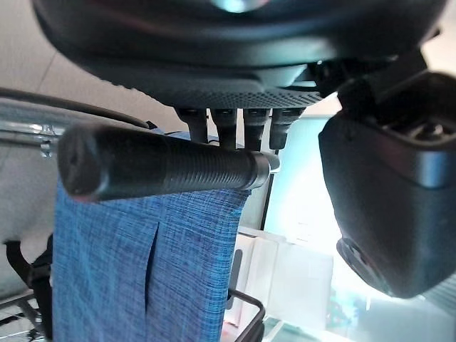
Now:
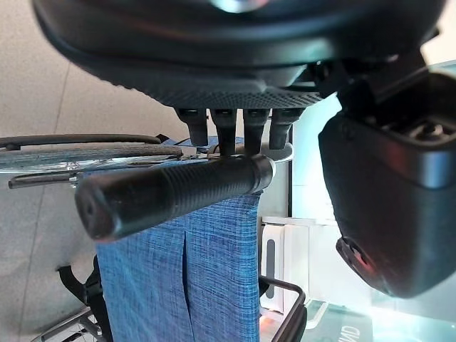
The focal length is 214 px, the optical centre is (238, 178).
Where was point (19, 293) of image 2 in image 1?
out of view
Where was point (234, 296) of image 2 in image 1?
[199, 298]
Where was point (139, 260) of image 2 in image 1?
[101, 245]
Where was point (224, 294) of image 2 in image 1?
[190, 295]
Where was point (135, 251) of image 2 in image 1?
[98, 236]
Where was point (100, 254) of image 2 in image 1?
[57, 232]
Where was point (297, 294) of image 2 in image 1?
[257, 308]
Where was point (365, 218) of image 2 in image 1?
on the gripper
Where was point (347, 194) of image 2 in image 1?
on the gripper
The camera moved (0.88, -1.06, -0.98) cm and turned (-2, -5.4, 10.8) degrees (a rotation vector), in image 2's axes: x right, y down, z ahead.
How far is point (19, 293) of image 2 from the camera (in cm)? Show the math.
In image 1: out of view, so can't triangulate
Depth by eye ≈ 58.1 cm
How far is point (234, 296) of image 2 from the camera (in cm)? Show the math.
In image 1: (199, 298)
Lens distortion: small
Without the rotation = (199, 298) rotated by (2, 5.4, -10.8) degrees = (242, 291)
Parallax in x = 242 - 234 = 8 px, too small to triangulate
Depth by eye ≈ 23.3 cm
